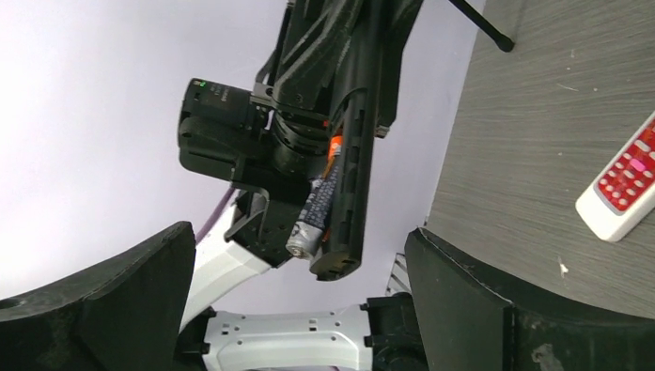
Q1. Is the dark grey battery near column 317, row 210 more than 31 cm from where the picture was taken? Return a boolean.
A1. false

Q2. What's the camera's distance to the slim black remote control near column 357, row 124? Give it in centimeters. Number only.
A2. 14.1

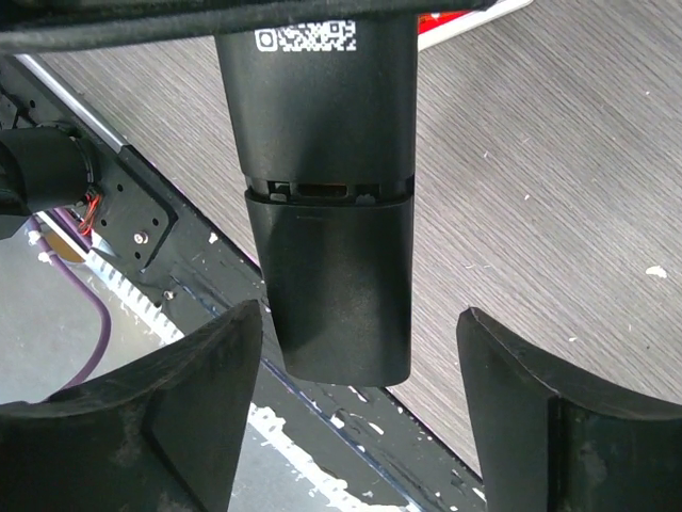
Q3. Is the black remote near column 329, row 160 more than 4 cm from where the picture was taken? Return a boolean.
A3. true

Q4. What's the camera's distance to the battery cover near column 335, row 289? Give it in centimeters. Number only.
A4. 11.4

